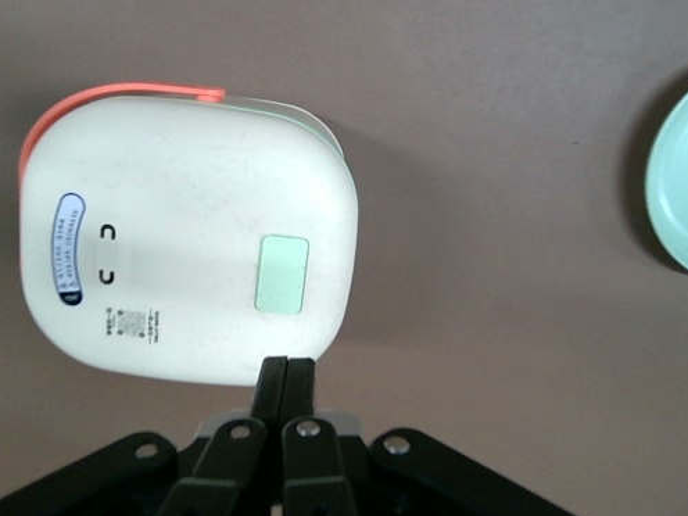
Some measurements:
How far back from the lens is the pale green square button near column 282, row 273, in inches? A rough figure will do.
Around 11 in.
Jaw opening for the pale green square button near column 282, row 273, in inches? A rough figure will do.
Around 1 in.
